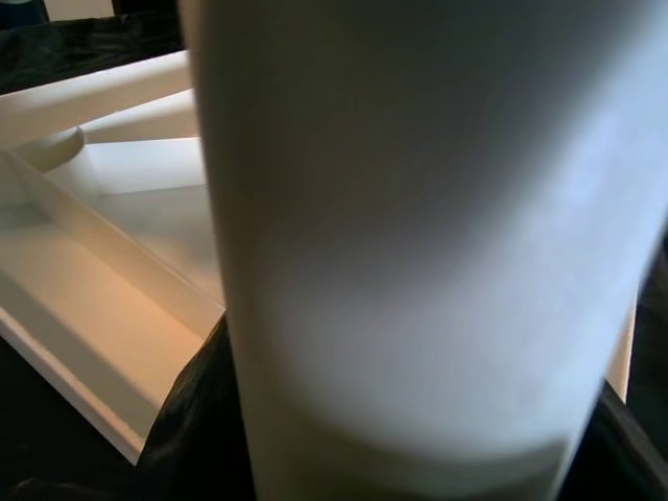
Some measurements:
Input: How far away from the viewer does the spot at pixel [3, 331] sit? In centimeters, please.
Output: 14.0
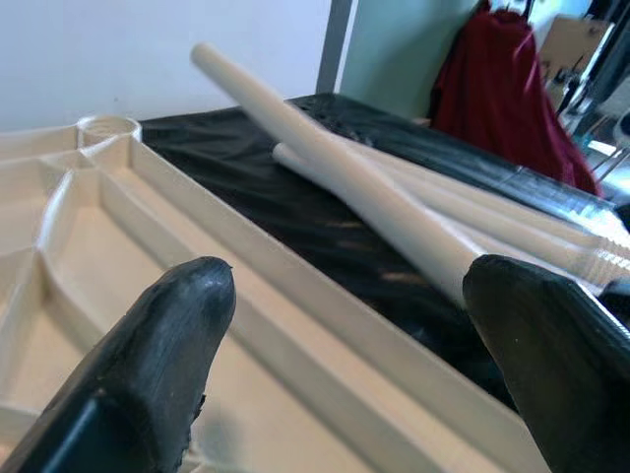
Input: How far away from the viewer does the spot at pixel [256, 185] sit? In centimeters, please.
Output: 38.2
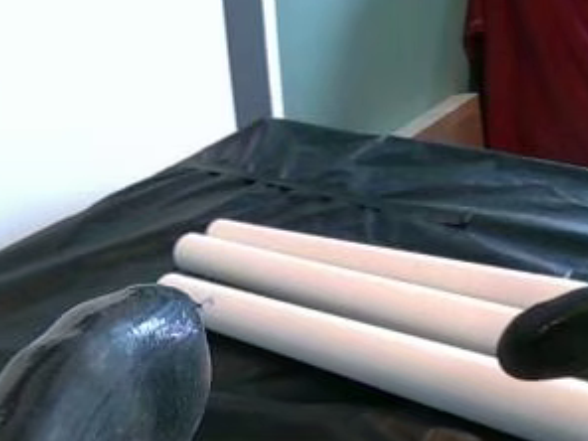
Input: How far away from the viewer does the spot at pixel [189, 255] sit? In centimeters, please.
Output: 56.9
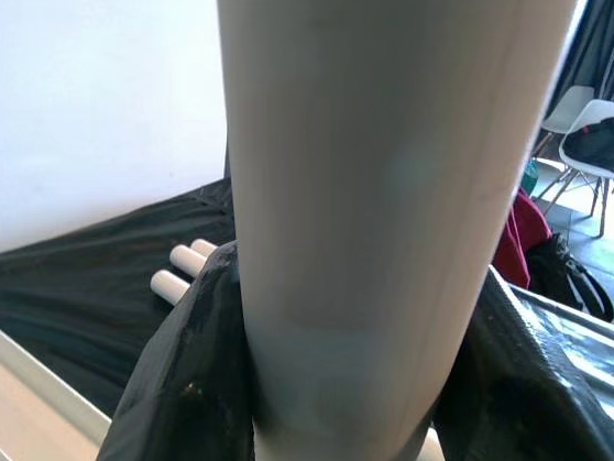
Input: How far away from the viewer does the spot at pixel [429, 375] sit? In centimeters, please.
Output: 6.3
